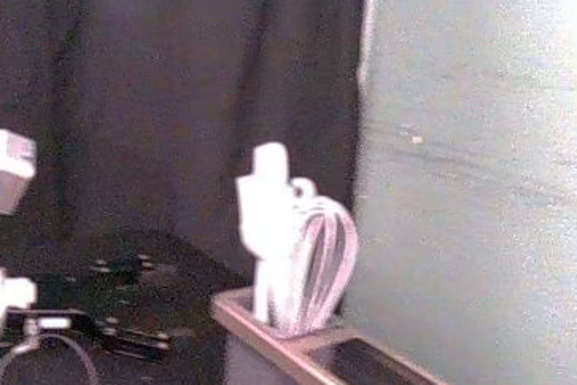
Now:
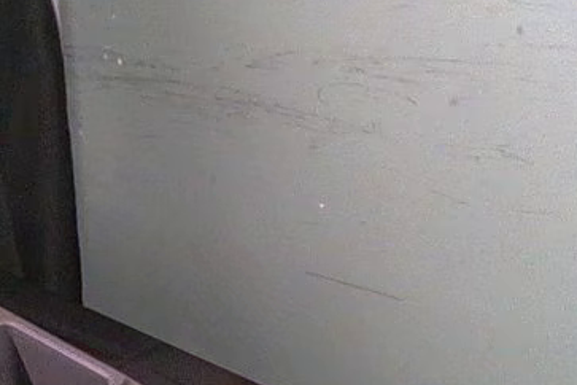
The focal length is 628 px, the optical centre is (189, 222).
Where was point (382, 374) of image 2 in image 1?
out of view
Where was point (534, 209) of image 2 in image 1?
out of view
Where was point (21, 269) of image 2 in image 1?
hidden
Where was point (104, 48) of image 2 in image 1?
[402, 126]
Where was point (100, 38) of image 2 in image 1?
[400, 117]
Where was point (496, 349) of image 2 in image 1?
out of view
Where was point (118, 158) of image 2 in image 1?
[399, 226]
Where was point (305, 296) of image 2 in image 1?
out of view
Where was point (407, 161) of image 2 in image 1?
out of view
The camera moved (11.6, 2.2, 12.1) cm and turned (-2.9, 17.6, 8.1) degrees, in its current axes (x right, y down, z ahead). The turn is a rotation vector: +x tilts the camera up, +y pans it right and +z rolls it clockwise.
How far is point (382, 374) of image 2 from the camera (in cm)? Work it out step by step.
In image 1: out of view, so can't triangulate
Estimated depth ≈ 74.7 cm
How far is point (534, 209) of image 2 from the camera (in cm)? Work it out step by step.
In image 1: out of view, so can't triangulate
Estimated depth ≈ 59.2 cm
